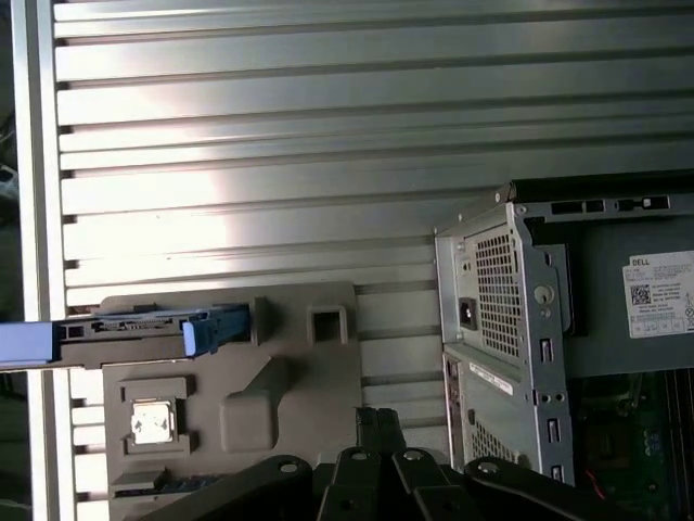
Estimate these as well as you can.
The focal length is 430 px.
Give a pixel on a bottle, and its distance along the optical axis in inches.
I'd need a view that shows the bottle, and this one doesn't.
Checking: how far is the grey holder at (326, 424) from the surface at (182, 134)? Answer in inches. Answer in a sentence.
Measured point to point, the grey holder at (326, 424) and the surface at (182, 134) are 11.2 in apart.
